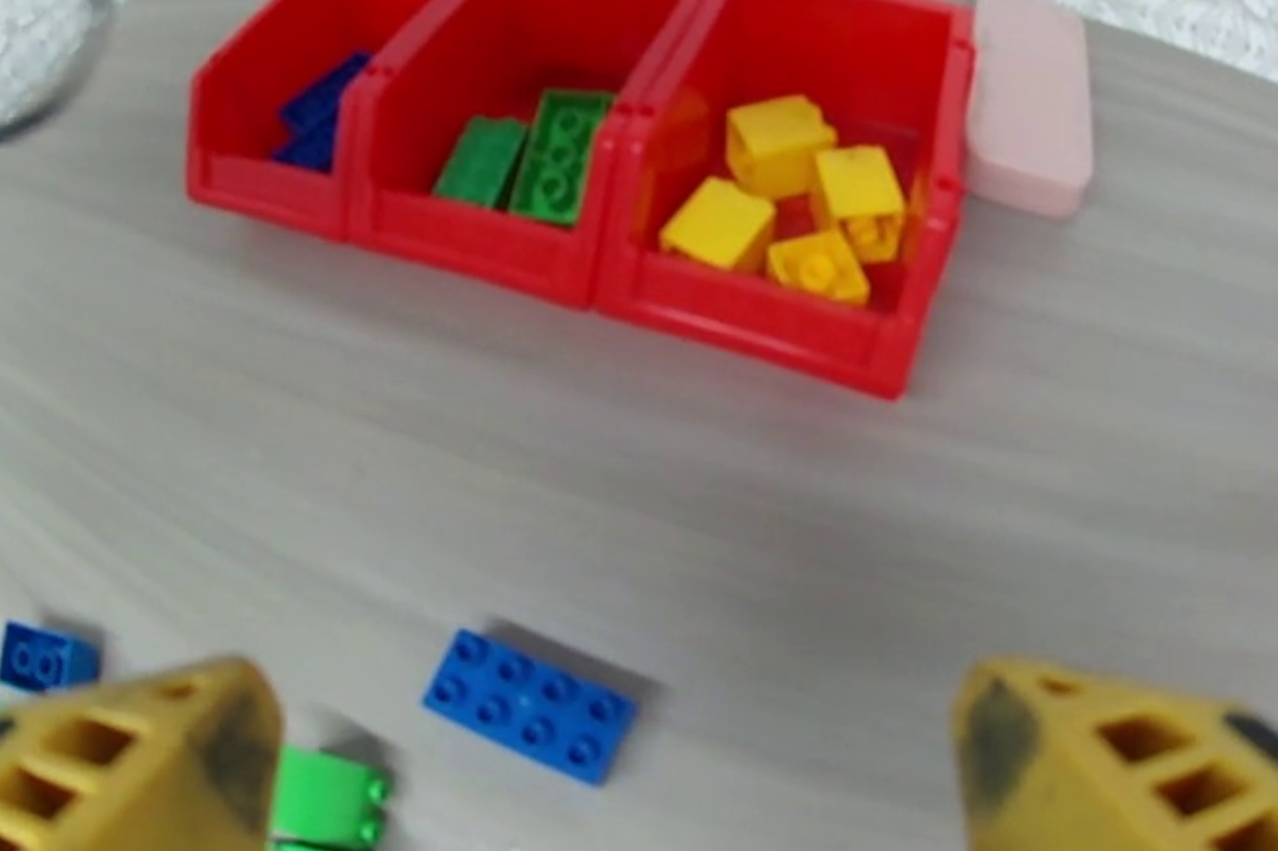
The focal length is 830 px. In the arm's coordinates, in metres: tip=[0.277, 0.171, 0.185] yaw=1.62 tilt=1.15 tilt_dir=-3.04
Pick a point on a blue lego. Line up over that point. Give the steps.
Blue lego: at (570, 724)
Spot straight below the gripper: (707, 798)
Gap right in the image: about -0.041 m
Gap up in the image: about 0.024 m
Image right, in the arm's axes = (cos(yaw), sin(yaw)) = (cos(1.62), sin(1.62)) = (-0.049, 0.999)
Image up, in the arm's axes = (-sin(yaw), cos(yaw)) = (-0.999, -0.049)
Move = gap right * image right + gap up * image up = -0.041 * (-0.049, 0.999) + 0.024 * (-0.999, -0.049) = (-0.022, -0.042) m
New position = tip + move = (0.277, 0.171) + (-0.022, -0.042) = (0.255, 0.129) m
Distance to move = sqrt((-0.022)^2 + (-0.042)^2) = 0.047 m
Lined up already (within 0.02 m)? 0.047 >= 0.02, so no
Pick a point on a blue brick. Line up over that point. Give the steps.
Blue brick: at (42, 658)
Spot straight below the gripper: (707, 798)
Gap right in the image: about -0.270 m
Gap up in the image: about 0.022 m
Image right, in the arm's axes = (cos(yaw), sin(yaw)) = (cos(1.62), sin(1.62)) = (-0.049, 0.999)
Image up, in the arm's axes = (-sin(yaw), cos(yaw)) = (-0.999, -0.049)
Move = gap right * image right + gap up * image up = -0.270 * (-0.049, 0.999) + 0.022 * (-0.999, -0.049) = (-0.009, -0.271) m
New position = tip + move = (0.277, 0.171) + (-0.009, -0.271) = (0.268, -0.100) m
Distance to move = sqrt((-0.009)^2 + (-0.271)^2) = 0.271 m
Lined up already (within 0.02 m)? 0.271 >= 0.02, so no
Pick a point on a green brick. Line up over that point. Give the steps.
Green brick: at (476, 175)
Spot straight below the gripper: (707, 798)
Gap right in the image: about -0.089 m
Gap up in the image: about 0.262 m
Image right, in the arm's axes = (cos(yaw), sin(yaw)) = (cos(1.62), sin(1.62)) = (-0.049, 0.999)
Image up, in the arm's axes = (-sin(yaw), cos(yaw)) = (-0.999, -0.049)
Move = gap right * image right + gap up * image up = -0.089 * (-0.049, 0.999) + 0.262 * (-0.999, -0.049) = (-0.257, -0.102) m
New position = tip + move = (0.277, 0.171) + (-0.257, -0.102) = (0.020, 0.069) m
Distance to move = sqrt((-0.257)^2 + (-0.102)^2) = 0.277 m
Lined up already (within 0.02 m)? 0.277 >= 0.02, so no
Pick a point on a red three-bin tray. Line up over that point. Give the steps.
Red three-bin tray: at (472, 26)
Spot straight below the gripper: (707, 798)
Gap right in the image: about -0.089 m
Gap up in the image: about 0.326 m
Image right, in the arm's axes = (cos(yaw), sin(yaw)) = (cos(1.62), sin(1.62)) = (-0.049, 0.999)
Image up, in the arm's axes = (-sin(yaw), cos(yaw)) = (-0.999, -0.049)
Move = gap right * image right + gap up * image up = -0.089 * (-0.049, 0.999) + 0.326 * (-0.999, -0.049) = (-0.321, -0.105) m
New position = tip + move = (0.277, 0.171) + (-0.321, -0.105) = (-0.044, 0.066) m
Distance to move = sqrt((-0.321)^2 + (-0.105)^2) = 0.338 m
Lined up already (within 0.02 m)? 0.338 >= 0.02, so no
